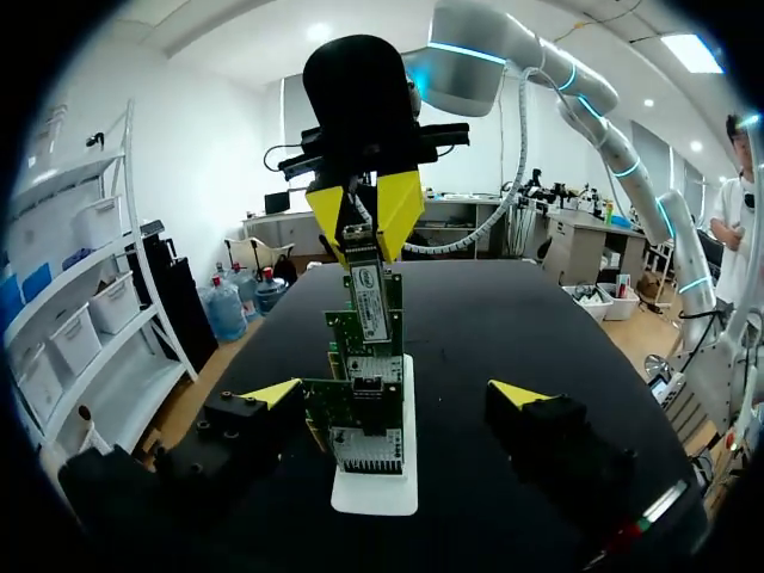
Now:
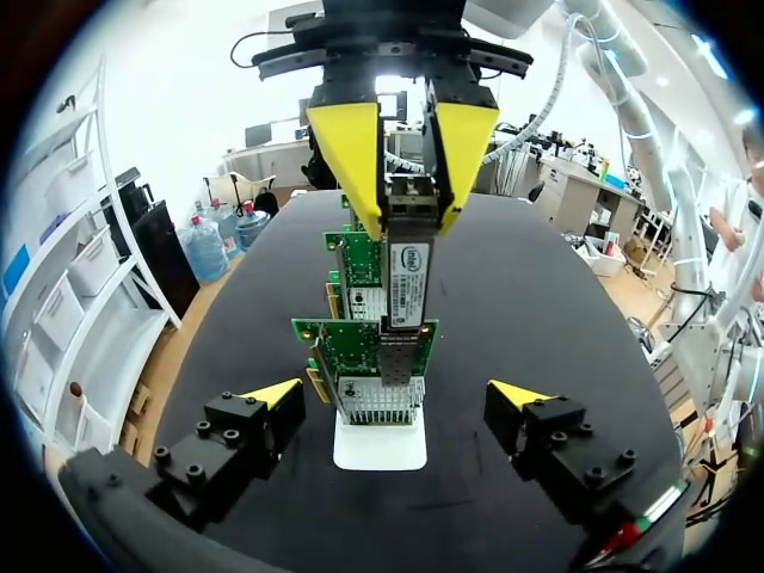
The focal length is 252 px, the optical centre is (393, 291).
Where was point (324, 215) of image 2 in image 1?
[335, 288]
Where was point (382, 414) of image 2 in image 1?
[374, 463]
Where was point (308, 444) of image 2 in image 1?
[308, 487]
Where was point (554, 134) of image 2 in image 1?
[557, 186]
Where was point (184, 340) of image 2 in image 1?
[199, 392]
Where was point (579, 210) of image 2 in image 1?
[589, 259]
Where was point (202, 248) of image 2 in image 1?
[222, 309]
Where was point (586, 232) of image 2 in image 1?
[598, 279]
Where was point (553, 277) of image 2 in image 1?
[554, 332]
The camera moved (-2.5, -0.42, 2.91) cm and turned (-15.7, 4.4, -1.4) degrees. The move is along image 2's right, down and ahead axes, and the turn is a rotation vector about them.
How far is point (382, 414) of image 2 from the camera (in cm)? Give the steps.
Same point in image 1: (374, 463)
Lens distortion: too large to triangulate
Depth by eye: about 17.1 cm
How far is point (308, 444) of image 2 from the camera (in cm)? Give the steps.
Same point in image 1: (308, 487)
Lens distortion: too large to triangulate
Depth by eye: about 18.7 cm
